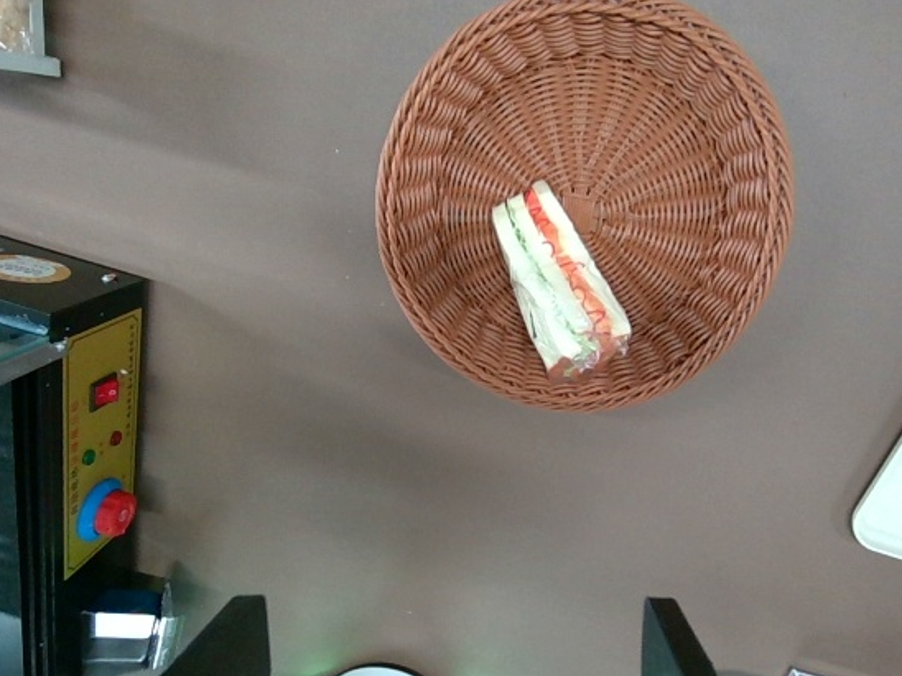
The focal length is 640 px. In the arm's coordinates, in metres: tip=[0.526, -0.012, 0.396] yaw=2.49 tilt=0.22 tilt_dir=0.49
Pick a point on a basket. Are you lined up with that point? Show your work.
Basket: pixel (623, 101)
Going straight down, the gripper lands at: (529, 316)
Offset right in the image ≈ 0.064 m
Offset up in the image ≈ 0.144 m
Image right, in the arm's axes = (cos(yaw), sin(yaw)) = (cos(2.49), sin(2.49)) = (-0.795, 0.606)
Image up, in the arm's axes = (-sin(yaw), cos(yaw)) = (-0.606, -0.795)
Move = offset right · image right + offset up · image up = 0.064 · (-0.795, 0.606) + 0.144 · (-0.606, -0.795) = (-0.138, -0.076) m
New position = tip + move = (0.526, -0.012) + (-0.138, -0.076) = (0.388, -0.088) m
Length of the move = √((-0.138)² + (-0.076)²) = 0.158 m
Lined up (within 0.02 m)? 0.158 ≥ 0.02, so no
